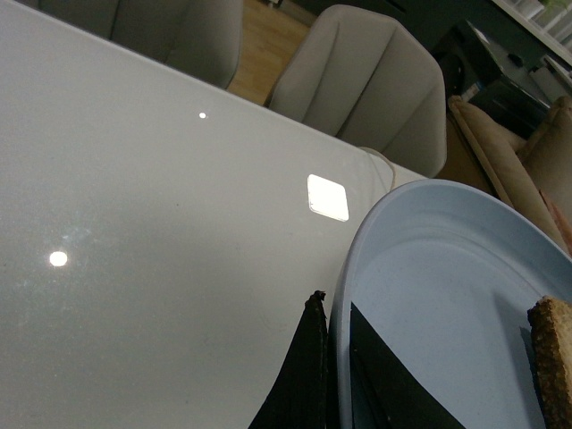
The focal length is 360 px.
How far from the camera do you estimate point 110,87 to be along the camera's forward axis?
49.0 cm

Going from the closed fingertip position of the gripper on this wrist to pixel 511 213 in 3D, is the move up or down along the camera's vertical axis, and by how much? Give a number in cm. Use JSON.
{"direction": "up", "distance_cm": 2.4}

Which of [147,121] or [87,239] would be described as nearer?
[87,239]

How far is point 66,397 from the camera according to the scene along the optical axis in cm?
27.7

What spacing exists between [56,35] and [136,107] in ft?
0.498

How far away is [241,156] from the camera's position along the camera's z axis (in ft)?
1.778

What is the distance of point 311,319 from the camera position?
0.269 ft

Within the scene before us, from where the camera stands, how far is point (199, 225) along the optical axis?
1.417 feet

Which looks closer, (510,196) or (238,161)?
(238,161)

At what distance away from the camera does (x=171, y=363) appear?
329 mm

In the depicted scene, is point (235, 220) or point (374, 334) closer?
point (374, 334)

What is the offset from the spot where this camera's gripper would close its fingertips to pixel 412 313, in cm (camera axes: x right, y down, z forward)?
(3.8, 1.4, 3.1)

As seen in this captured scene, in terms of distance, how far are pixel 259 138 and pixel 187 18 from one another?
28.6 centimetres

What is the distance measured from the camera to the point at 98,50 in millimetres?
519

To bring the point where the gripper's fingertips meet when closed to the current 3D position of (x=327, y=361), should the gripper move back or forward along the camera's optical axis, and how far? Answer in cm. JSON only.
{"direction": "back", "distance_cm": 2.8}

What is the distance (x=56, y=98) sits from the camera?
1.425 ft

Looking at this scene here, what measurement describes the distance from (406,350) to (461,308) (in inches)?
1.74

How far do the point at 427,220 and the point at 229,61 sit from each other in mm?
606

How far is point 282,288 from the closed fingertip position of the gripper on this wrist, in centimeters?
34.7

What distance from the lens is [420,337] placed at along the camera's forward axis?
0.421ft

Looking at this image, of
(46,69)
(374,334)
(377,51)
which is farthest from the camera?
(377,51)

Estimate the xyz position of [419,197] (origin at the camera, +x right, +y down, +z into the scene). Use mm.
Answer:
(53, -8, 141)

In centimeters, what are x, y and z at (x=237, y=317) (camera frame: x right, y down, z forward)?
(-5.4, 10.8, 38.9)

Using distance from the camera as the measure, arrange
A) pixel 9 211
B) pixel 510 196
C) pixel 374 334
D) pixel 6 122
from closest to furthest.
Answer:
pixel 374 334 < pixel 9 211 < pixel 6 122 < pixel 510 196

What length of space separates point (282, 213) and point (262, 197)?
3.8 centimetres

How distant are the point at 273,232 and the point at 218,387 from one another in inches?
8.28

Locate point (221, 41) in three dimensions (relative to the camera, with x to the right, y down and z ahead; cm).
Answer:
(-11.9, -32.3, 64.5)
